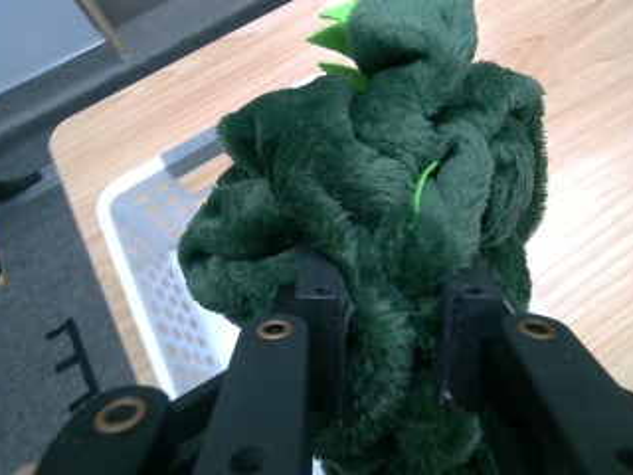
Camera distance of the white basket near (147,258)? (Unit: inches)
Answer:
11 in
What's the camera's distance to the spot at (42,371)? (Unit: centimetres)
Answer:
95 cm
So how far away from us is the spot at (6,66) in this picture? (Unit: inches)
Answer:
47 in
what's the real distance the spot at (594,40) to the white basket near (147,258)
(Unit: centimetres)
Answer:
39 cm
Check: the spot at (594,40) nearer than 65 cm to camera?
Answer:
Yes
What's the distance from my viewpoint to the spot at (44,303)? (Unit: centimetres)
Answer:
102 cm
